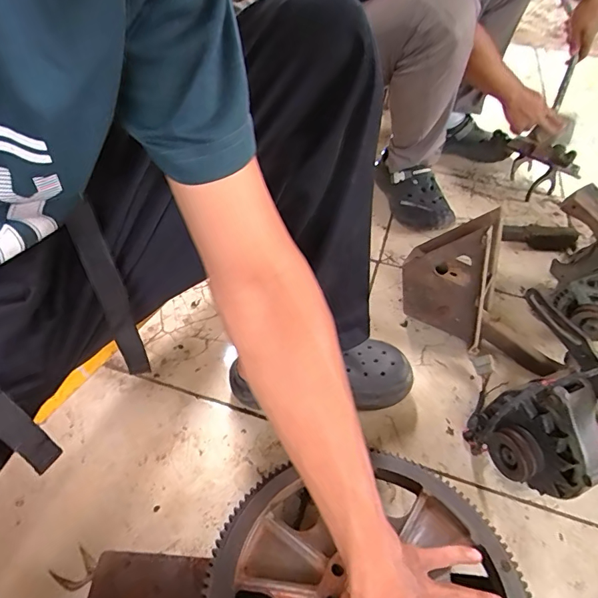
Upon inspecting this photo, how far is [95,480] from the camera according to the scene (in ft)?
1.912

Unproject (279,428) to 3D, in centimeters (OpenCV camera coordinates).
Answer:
(-1.4, 9.6, 32.5)

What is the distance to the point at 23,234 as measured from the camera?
0.938ft

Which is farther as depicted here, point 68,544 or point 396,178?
point 396,178

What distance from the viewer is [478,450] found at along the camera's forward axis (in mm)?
609

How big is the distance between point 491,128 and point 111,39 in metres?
1.097

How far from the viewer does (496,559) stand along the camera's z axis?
0.461 metres

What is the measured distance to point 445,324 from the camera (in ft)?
2.509

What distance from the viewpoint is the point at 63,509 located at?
55.8 centimetres

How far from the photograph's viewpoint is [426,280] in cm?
73.0

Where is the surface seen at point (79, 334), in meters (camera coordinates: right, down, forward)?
(-0.190, 0.030, 0.381)

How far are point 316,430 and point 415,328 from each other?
518mm

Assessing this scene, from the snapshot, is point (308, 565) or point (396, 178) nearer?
point (308, 565)

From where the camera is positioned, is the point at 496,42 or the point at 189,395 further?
the point at 496,42

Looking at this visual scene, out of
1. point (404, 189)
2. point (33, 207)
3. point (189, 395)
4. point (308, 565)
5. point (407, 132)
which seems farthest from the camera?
point (404, 189)

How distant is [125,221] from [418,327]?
563 millimetres

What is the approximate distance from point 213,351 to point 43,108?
539mm

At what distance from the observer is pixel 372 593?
323 millimetres

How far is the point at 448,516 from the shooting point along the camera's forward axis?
1.642 ft

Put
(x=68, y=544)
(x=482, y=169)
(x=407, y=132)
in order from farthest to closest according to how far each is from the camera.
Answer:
(x=482, y=169) > (x=407, y=132) > (x=68, y=544)

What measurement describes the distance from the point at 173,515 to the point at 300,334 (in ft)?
1.290

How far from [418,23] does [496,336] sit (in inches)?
20.54

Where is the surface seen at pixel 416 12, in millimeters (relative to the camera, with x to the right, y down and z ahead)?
(183, -444, 679)
